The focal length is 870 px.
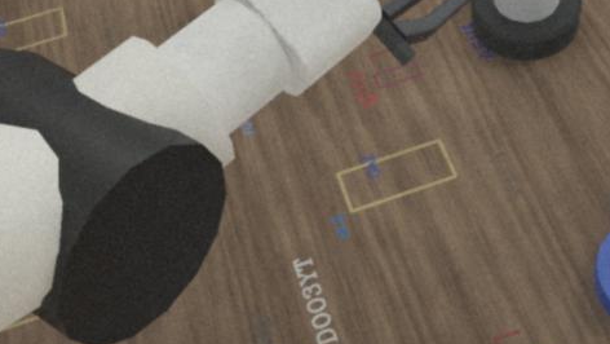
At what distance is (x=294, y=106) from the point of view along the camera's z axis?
866 mm

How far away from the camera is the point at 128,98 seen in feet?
1.285

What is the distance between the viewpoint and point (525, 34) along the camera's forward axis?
82.5 cm

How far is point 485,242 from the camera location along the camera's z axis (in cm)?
75.1

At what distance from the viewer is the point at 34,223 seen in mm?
337

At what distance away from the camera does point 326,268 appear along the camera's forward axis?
2.505 feet
